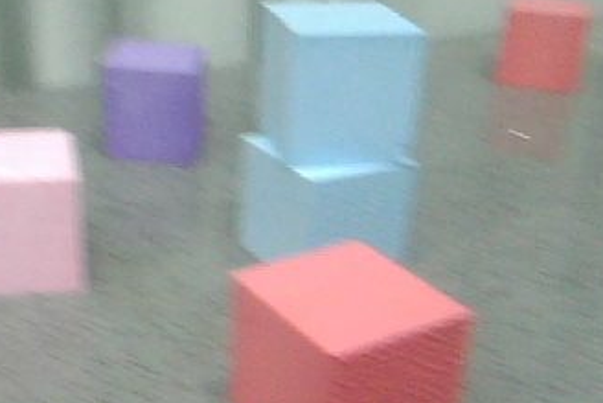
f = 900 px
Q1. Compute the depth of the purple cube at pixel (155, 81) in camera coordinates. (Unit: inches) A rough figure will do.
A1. 22 in

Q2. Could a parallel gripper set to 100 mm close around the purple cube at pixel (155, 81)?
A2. yes

